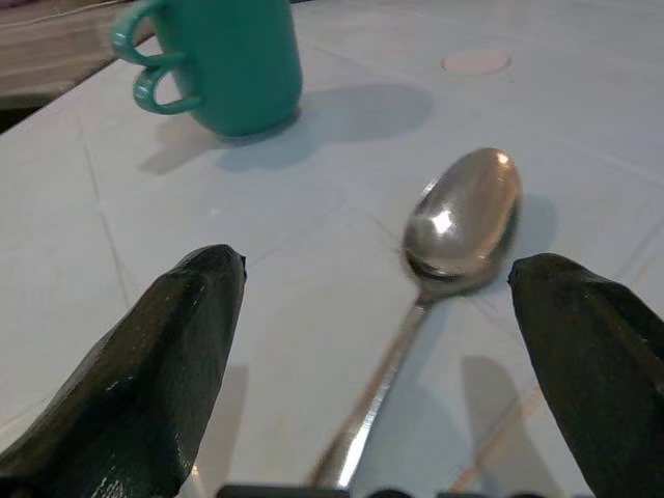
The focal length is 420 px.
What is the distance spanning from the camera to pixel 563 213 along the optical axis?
17.0 cm

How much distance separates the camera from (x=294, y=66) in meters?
0.25

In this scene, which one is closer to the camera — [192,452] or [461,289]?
[192,452]

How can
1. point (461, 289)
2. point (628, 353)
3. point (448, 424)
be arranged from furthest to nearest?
point (461, 289), point (448, 424), point (628, 353)

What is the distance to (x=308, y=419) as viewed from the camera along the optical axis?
12.1cm

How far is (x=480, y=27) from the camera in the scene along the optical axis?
1.168 ft

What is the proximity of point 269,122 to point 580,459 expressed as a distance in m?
0.23

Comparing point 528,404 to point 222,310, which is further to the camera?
point 528,404

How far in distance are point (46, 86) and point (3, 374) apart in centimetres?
36.1

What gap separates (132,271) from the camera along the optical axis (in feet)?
0.59

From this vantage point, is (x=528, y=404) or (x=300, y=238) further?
(x=300, y=238)

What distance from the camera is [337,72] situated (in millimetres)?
322

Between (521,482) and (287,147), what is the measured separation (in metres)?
0.19

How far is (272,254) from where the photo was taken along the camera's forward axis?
17.6 cm

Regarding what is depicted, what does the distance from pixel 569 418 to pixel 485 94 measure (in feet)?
0.74

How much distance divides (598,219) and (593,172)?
34 millimetres

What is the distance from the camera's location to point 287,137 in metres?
0.25

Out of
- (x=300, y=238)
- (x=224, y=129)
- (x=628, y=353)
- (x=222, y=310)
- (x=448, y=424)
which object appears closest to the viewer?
(x=628, y=353)

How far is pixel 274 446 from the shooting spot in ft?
0.38

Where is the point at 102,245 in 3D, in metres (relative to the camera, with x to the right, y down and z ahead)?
(-0.108, 0.001, 0.196)

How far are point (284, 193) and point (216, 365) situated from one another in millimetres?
134

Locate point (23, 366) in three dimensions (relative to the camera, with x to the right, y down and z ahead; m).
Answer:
(-0.110, 0.044, 0.149)

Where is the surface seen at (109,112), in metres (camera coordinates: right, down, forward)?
(-0.174, -0.103, 0.327)
